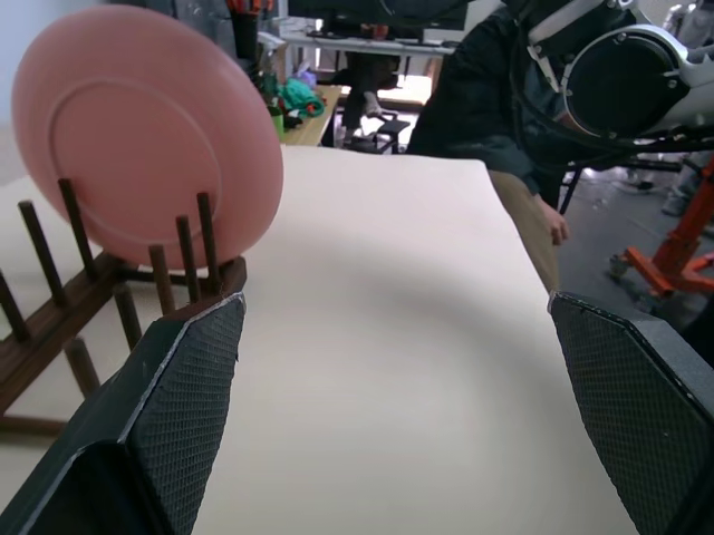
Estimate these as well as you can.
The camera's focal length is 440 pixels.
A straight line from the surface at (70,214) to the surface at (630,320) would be 34.7 cm long.
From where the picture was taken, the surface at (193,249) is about 32.8 cm away.
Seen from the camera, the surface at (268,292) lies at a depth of 36.0 cm.
